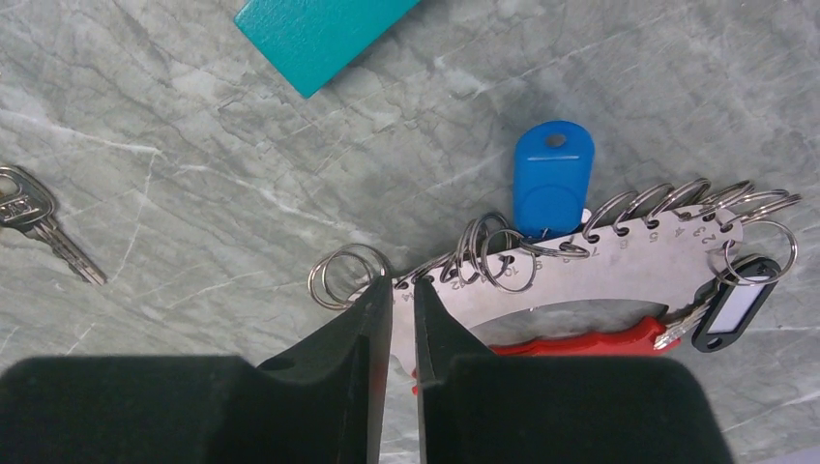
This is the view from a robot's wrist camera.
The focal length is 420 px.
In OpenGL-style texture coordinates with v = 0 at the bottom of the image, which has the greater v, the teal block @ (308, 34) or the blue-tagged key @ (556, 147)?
the teal block

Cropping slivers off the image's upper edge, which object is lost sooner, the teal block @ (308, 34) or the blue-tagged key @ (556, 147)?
the teal block

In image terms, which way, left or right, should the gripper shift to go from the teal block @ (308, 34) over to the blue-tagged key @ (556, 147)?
right

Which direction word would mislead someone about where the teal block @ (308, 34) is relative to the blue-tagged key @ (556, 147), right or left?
right

